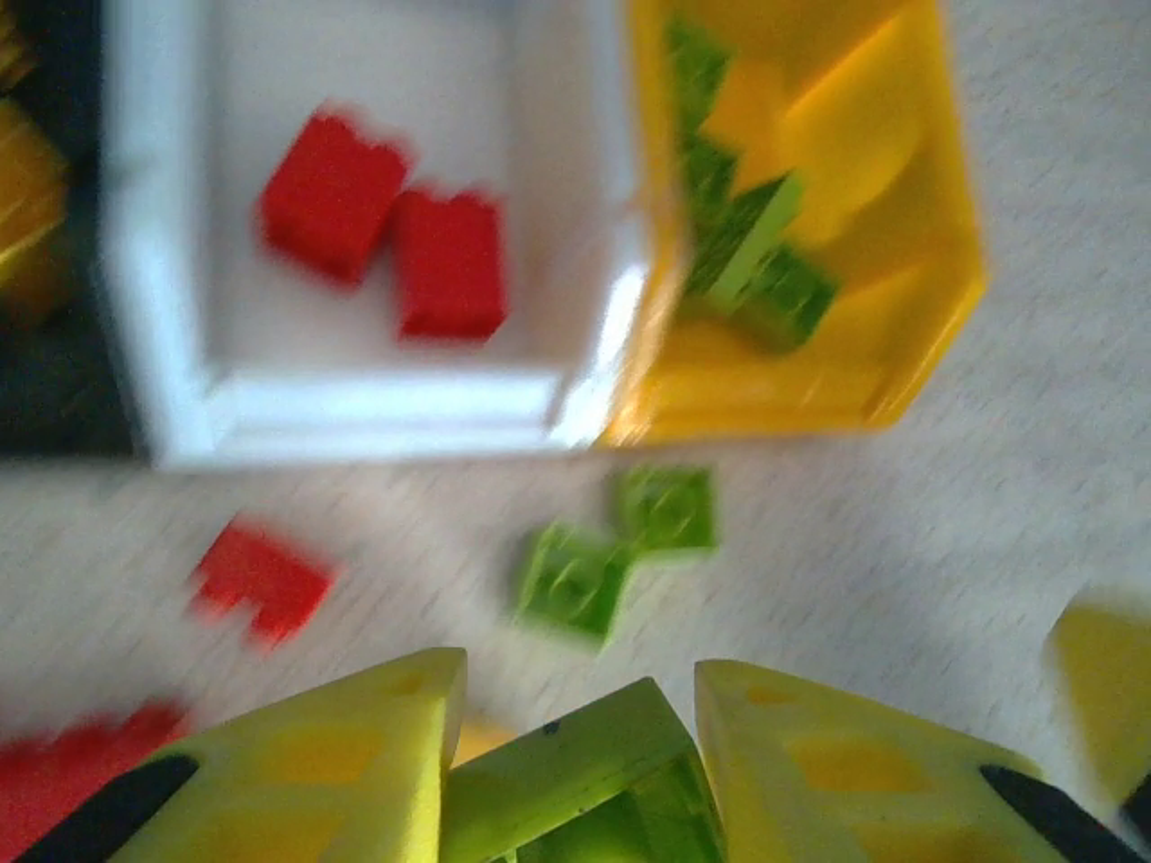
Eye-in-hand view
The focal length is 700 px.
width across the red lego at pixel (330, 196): 33 mm
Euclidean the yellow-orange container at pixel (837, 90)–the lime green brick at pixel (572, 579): 212 mm
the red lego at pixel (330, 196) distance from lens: 200 mm
